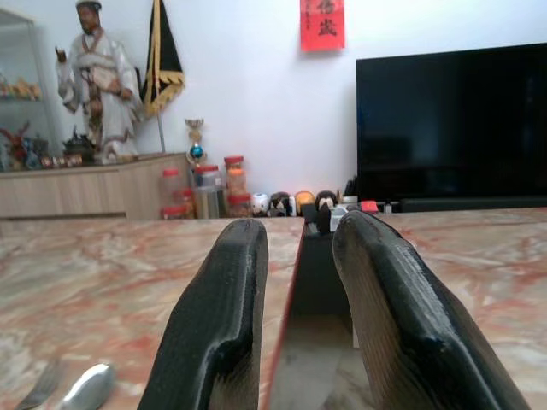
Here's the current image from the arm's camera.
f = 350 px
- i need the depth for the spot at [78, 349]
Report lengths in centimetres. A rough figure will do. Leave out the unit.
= 40
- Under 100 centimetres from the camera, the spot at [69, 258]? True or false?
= true
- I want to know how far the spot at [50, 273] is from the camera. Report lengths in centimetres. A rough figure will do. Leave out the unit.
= 65
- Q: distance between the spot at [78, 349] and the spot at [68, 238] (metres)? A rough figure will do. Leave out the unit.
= 0.59
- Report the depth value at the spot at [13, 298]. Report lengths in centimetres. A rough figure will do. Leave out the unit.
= 55
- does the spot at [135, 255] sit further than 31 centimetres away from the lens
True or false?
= true
